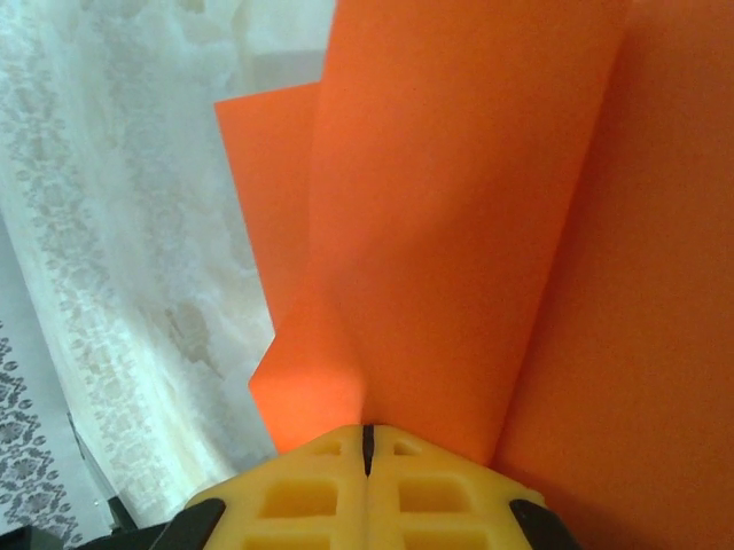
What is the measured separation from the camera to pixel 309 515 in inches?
2.83

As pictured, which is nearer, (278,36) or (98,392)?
(278,36)

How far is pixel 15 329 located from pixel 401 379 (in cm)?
68.6

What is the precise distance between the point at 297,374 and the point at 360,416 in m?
0.02

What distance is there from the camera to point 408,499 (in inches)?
2.85

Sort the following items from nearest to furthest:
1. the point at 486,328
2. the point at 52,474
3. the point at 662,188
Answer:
1. the point at 662,188
2. the point at 486,328
3. the point at 52,474

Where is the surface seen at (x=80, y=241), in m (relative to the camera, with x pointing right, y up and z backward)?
(-0.166, 0.022, -0.259)

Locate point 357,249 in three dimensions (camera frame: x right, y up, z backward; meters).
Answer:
(-0.002, 0.006, -0.082)

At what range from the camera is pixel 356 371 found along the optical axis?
0.296ft

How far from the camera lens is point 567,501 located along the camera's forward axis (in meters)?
0.07

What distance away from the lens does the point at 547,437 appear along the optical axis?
66 millimetres

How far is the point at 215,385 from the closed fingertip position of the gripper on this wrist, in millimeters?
91

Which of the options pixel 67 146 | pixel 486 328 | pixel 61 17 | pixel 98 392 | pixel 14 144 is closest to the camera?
pixel 486 328

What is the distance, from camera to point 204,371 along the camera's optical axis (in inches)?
6.62

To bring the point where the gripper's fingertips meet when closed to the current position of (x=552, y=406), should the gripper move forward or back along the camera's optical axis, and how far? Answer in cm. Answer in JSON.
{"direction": "back", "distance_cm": 2.9}

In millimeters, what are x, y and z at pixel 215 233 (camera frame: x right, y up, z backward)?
(-43, 13, -128)

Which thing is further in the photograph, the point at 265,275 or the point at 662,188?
the point at 265,275

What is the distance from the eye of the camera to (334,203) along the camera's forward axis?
3.28 inches

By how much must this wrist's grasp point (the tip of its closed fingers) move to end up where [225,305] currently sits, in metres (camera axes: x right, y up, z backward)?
(-0.044, 0.028, -0.044)

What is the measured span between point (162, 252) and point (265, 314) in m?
0.07

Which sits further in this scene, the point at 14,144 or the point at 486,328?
the point at 14,144

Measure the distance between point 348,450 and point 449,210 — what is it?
0.147 feet

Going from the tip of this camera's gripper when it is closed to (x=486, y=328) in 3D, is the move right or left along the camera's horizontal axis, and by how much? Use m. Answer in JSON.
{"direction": "right", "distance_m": 0.017}

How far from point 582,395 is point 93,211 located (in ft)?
0.76

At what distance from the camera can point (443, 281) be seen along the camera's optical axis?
0.232ft

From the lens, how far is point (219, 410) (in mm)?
168
